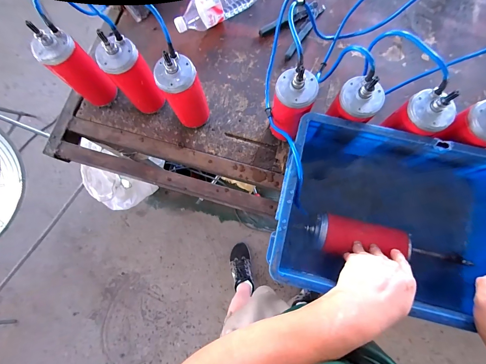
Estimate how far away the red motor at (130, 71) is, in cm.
52.8
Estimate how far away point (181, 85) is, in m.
0.474
